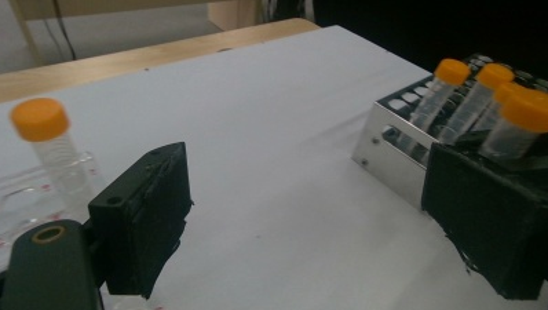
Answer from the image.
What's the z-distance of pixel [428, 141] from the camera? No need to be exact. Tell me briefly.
Pixel [428, 141] is at a depth of 25 centimetres.

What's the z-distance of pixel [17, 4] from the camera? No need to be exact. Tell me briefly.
Pixel [17, 4] is at a depth of 116 centimetres.

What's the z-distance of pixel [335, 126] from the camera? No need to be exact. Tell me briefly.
Pixel [335, 126] is at a depth of 36 centimetres.

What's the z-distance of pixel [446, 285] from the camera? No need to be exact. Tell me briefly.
Pixel [446, 285] is at a depth of 23 centimetres.

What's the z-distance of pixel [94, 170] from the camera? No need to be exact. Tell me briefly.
Pixel [94, 170] is at a depth of 18 centimetres.

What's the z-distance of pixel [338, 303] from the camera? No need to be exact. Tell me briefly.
Pixel [338, 303] is at a depth of 21 centimetres.

